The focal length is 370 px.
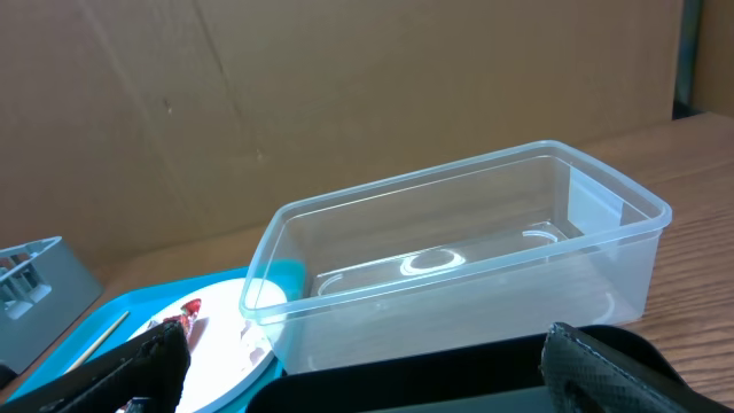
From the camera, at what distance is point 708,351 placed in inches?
9.93

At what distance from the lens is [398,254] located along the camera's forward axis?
17.66 inches

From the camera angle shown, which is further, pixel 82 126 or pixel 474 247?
pixel 82 126

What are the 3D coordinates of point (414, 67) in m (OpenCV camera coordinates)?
(0.075, -0.202, 0.546)

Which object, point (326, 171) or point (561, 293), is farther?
point (326, 171)

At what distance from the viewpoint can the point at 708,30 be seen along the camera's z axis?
1.774 feet

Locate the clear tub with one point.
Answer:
(460, 275)

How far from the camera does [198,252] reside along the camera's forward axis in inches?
24.05

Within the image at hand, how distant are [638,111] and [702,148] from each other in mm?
125

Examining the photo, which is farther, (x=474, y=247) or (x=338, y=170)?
(x=338, y=170)

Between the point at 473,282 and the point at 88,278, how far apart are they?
23.01 inches

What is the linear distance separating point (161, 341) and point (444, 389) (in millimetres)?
230

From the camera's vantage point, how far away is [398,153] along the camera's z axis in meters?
0.605

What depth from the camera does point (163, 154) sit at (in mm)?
591

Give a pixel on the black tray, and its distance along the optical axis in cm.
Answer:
[436, 384], 26.2 cm

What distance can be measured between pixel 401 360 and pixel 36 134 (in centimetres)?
65.5

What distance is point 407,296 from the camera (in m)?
0.256

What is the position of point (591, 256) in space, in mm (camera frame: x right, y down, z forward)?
(153, 35, 249)

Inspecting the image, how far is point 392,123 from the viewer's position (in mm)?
582
